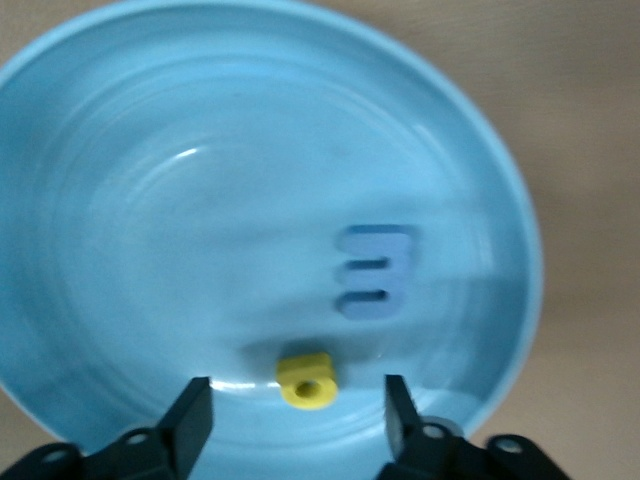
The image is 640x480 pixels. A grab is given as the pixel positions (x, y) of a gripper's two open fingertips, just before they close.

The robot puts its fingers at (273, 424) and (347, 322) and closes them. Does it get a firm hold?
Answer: No

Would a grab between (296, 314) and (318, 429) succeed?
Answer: No

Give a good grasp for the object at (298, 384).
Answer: [[258, 390], [360, 368]]

